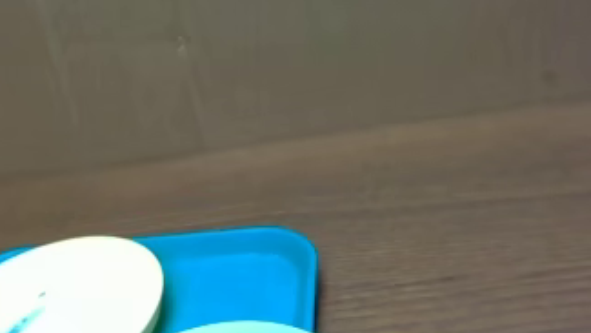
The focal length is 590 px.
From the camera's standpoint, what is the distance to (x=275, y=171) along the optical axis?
0.569m

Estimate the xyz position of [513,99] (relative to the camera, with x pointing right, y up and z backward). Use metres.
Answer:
(0.207, 0.065, -0.600)

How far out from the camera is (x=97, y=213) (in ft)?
1.820

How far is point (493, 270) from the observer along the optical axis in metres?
0.392

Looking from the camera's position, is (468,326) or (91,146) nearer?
(468,326)

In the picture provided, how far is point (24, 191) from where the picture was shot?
0.632m

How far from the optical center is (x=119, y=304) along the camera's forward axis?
0.407 metres

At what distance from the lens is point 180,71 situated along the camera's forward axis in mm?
610

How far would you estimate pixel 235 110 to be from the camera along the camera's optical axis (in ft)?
2.049

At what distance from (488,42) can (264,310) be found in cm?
34.7

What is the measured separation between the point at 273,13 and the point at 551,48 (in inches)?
10.20

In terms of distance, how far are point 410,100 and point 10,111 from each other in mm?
443

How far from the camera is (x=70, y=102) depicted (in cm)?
63.3

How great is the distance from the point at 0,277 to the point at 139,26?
284 millimetres

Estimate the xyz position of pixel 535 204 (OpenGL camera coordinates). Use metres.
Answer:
(0.169, -0.027, -0.449)

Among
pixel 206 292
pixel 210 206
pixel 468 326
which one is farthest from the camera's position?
pixel 210 206

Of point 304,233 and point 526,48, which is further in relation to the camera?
point 526,48

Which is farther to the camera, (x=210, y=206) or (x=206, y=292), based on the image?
(x=210, y=206)

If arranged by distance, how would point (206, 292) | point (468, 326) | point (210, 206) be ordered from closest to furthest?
point (468, 326) < point (206, 292) < point (210, 206)

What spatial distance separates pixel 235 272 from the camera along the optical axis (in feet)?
1.405

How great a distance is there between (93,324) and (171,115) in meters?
0.289

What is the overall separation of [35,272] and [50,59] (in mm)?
264

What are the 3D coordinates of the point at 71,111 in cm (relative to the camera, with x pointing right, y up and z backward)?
(-25.3, 6.2, -63.9)
